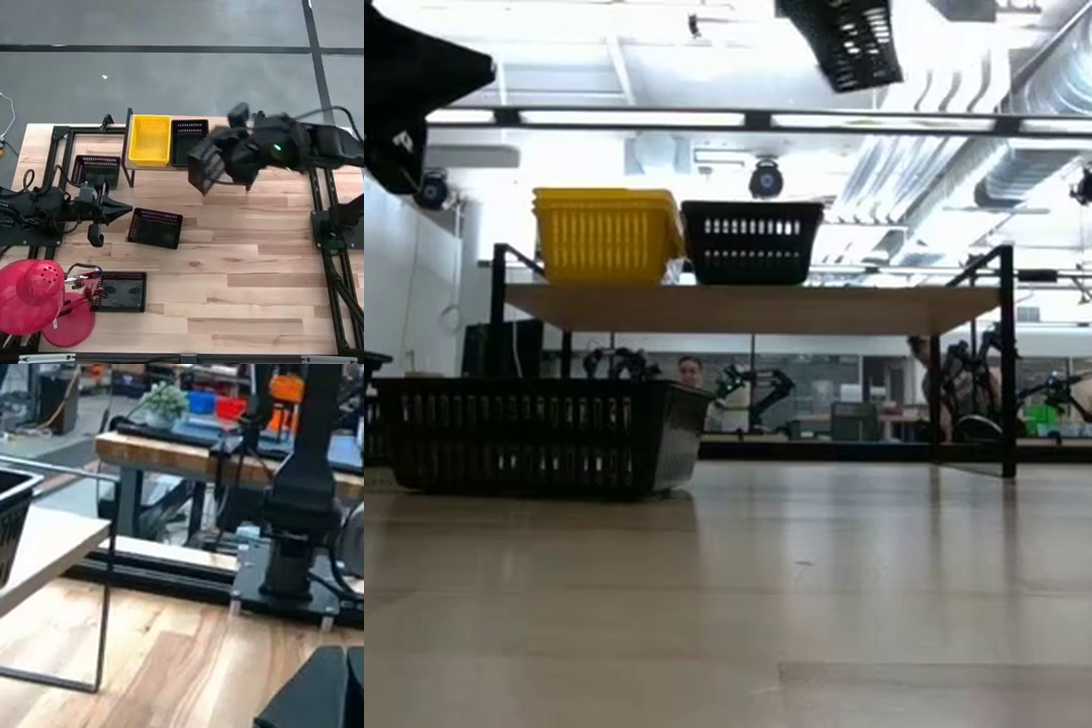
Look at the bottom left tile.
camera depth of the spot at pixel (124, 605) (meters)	0.712
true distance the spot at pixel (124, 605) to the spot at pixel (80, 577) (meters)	0.089
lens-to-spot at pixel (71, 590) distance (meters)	0.739
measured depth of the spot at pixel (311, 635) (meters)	0.681
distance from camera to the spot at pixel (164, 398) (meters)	2.118
